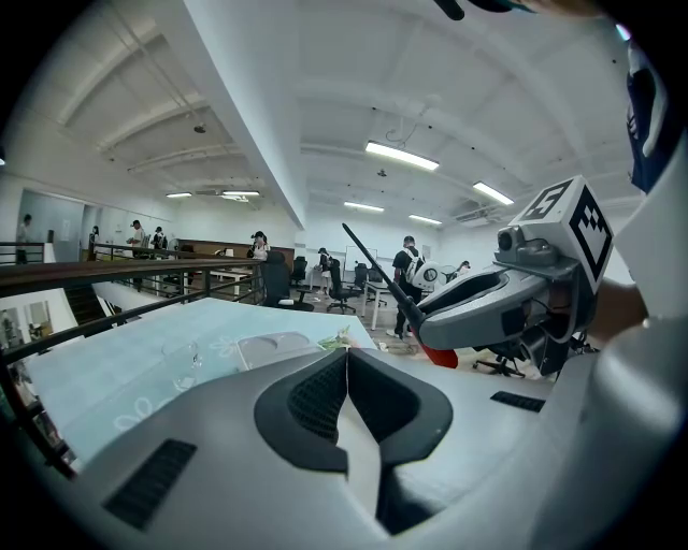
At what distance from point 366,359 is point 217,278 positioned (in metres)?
3.629

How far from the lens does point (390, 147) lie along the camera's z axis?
2.075 meters

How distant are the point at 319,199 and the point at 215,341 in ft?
19.792

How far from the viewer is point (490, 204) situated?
3.784m

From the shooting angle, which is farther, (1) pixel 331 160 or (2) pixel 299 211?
(2) pixel 299 211

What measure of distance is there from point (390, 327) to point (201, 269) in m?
3.098

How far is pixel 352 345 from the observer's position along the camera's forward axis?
50.4 centimetres

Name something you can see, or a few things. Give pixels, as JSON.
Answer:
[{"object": "screwdriver", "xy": [378, 270]}]

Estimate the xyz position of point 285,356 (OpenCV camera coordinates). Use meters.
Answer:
(-0.144, 0.200, 0.352)

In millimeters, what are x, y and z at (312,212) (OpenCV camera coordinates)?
(-1245, -2278, 5804)

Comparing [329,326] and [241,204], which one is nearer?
[329,326]

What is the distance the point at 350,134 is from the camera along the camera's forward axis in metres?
2.628

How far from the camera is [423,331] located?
10.9cm

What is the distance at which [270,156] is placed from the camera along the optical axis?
1681mm

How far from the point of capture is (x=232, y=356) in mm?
411

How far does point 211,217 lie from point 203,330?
20.435ft

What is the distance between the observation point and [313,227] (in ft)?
19.202
